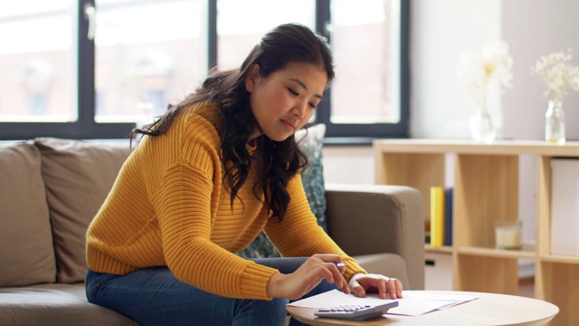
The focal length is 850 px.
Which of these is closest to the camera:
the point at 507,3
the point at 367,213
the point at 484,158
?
the point at 367,213

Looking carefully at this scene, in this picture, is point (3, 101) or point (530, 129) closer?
point (3, 101)

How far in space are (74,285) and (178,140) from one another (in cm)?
78

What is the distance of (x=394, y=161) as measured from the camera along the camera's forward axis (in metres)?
3.46

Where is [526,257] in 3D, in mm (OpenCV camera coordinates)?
(864, 345, 3092)

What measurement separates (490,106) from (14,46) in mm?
2129

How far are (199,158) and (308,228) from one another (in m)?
0.43

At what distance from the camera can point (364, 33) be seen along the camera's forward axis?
14.1 feet

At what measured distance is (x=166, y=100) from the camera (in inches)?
151

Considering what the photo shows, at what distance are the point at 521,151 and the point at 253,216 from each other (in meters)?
1.43

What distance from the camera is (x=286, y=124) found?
1.80m

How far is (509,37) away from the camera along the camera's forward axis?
3.96m

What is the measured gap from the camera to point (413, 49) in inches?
170

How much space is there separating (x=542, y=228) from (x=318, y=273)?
181 cm

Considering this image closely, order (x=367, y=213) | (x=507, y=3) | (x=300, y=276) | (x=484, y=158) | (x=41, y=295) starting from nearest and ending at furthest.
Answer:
(x=300, y=276) → (x=41, y=295) → (x=367, y=213) → (x=484, y=158) → (x=507, y=3)

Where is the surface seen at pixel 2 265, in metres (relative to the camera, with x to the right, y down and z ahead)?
(-0.74, 0.26, 2.18)

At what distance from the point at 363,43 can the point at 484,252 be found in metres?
1.51

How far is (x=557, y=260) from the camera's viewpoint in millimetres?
3029

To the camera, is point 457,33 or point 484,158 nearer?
point 484,158

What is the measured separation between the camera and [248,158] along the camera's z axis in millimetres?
1838

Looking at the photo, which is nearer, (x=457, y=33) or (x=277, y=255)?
(x=277, y=255)

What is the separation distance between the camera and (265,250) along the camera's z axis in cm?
267

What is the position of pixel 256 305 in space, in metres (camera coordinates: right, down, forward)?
(-0.06, 0.27, 1.59)
